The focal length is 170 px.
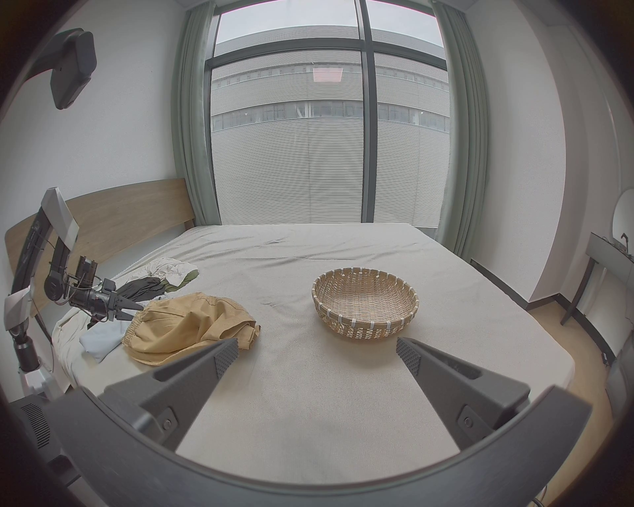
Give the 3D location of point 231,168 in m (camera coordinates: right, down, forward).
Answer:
(-0.768, -0.770, 1.349)

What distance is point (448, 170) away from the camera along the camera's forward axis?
1115 mm

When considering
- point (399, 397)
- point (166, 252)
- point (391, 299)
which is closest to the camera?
point (399, 397)

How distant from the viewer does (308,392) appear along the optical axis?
26.3 cm

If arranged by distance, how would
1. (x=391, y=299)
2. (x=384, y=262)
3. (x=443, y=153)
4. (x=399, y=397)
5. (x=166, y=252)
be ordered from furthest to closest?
1. (x=443, y=153)
2. (x=166, y=252)
3. (x=384, y=262)
4. (x=391, y=299)
5. (x=399, y=397)

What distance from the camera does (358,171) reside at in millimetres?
1361

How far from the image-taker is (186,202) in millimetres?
1281

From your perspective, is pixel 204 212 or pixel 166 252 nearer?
pixel 166 252

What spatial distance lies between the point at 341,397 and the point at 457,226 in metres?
1.62

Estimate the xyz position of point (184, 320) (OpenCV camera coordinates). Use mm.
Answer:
(-297, 149, 311)

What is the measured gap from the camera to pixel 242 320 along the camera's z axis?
1.025 ft

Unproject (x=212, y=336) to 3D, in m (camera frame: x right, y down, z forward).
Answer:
(-0.190, 0.150, 0.264)

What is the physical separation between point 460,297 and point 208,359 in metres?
0.69

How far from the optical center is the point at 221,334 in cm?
27.4

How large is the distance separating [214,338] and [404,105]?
1784mm

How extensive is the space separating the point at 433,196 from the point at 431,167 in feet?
0.83

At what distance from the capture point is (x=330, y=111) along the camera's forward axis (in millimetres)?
1163

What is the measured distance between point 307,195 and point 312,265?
916 millimetres

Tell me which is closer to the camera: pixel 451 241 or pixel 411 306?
pixel 411 306

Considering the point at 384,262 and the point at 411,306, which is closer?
the point at 411,306

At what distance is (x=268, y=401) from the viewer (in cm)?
24.7

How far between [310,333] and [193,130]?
170.1 centimetres

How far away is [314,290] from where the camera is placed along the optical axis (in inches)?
16.90
